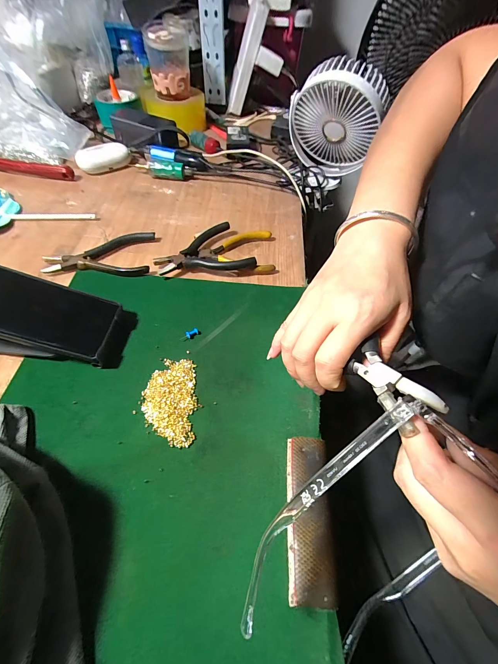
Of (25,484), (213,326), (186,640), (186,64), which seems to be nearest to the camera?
(186,640)

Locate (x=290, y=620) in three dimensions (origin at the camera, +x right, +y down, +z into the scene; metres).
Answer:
(0.029, 0.203, 0.187)

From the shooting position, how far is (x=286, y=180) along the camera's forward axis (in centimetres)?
51.2

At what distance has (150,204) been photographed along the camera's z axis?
0.476m

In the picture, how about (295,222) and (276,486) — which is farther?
(295,222)

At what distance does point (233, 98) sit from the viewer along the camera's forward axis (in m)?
0.689

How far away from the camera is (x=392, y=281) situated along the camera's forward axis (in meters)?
0.191

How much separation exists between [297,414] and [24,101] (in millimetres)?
696

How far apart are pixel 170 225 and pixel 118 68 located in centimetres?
50.5

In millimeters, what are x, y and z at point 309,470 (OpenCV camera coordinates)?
(53, 122, 242)

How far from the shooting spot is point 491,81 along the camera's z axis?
0.214m

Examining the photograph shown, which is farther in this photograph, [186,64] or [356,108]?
[186,64]

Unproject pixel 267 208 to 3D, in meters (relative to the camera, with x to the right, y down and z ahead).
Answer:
(0.030, -0.204, 0.485)

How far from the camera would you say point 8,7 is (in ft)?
1.862

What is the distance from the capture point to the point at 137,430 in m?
0.260

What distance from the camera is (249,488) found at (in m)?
0.237

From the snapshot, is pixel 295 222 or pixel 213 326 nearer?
pixel 213 326

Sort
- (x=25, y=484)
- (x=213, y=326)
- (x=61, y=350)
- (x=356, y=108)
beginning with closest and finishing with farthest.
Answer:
1. (x=25, y=484)
2. (x=61, y=350)
3. (x=213, y=326)
4. (x=356, y=108)

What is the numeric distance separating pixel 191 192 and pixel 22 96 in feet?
1.072

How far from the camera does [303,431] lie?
26.5 cm

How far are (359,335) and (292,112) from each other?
464 millimetres

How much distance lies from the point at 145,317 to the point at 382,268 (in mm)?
261

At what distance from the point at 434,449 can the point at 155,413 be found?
0.733ft
